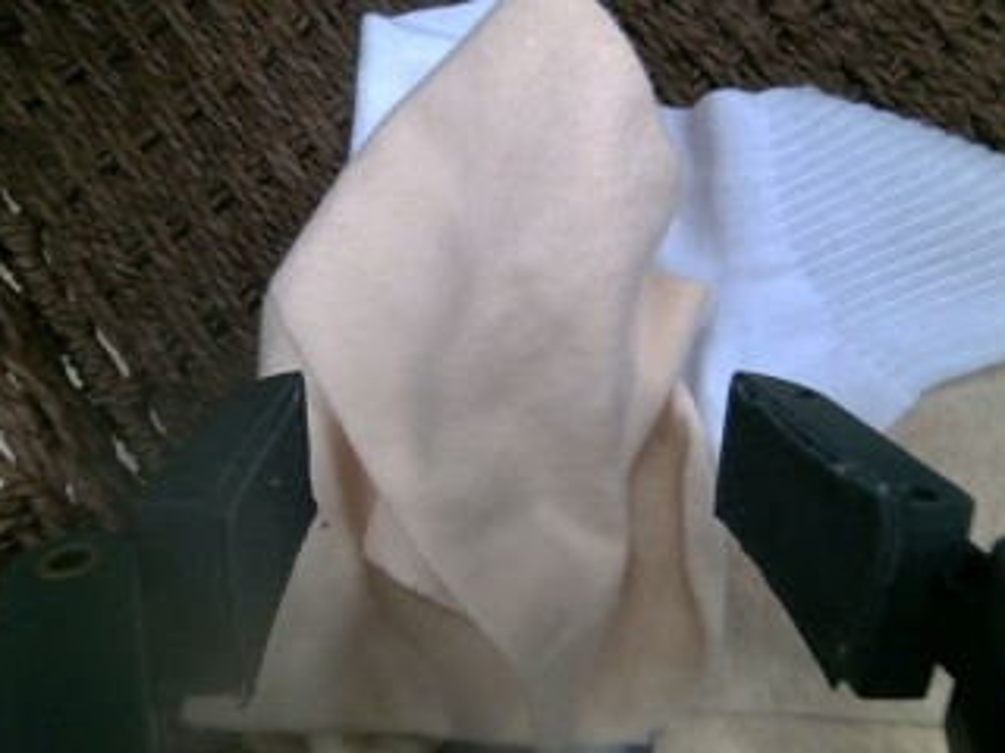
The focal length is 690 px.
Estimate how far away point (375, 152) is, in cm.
13.0
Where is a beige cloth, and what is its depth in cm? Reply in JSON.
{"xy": [513, 588], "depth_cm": 11.6}
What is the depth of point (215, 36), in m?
0.172
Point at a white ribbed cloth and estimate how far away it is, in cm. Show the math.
Location: (906, 258)
Edges: (883, 113), (896, 417)
Apparent span = sqrt((896 - 883)^2 + (417 - 113)^2) = 304 px
Actual span: about 6.0 cm
Depth = focal length * actual span / apparent span = 690 * 6.0 / 304 = 13.6 cm
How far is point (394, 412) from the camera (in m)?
0.102
